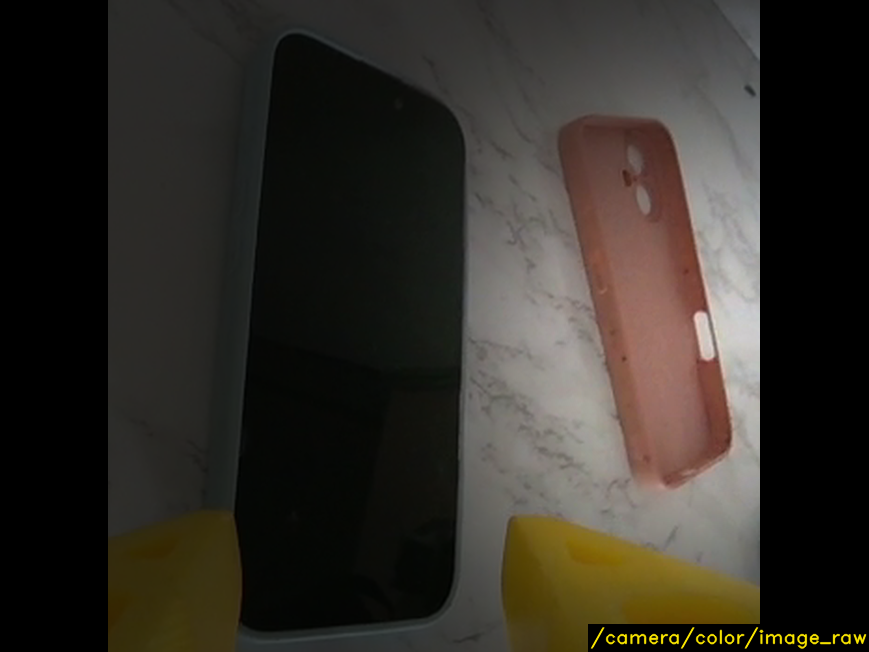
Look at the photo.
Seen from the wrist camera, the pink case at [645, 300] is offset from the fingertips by 11 cm to the right.
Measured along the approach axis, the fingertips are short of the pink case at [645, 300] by 20 cm.
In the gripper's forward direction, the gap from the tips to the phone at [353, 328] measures 9 cm.
